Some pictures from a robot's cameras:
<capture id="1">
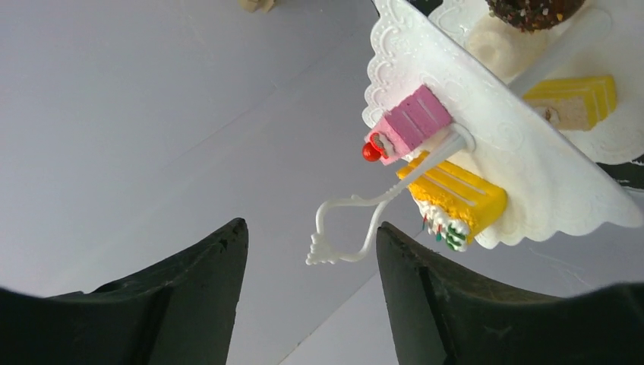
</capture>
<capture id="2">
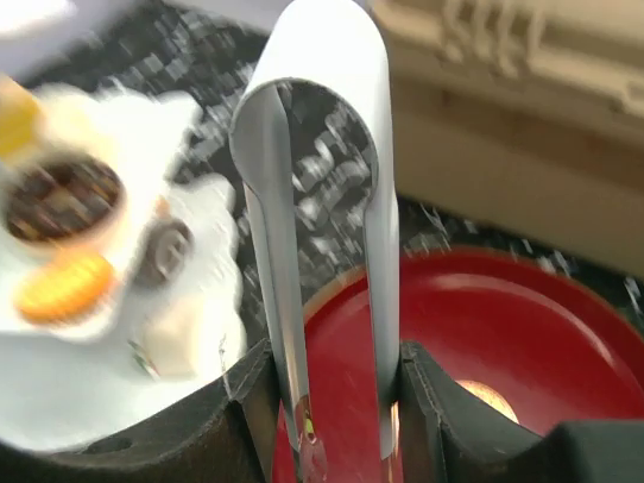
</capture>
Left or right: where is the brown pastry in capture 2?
Left
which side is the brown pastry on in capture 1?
Right
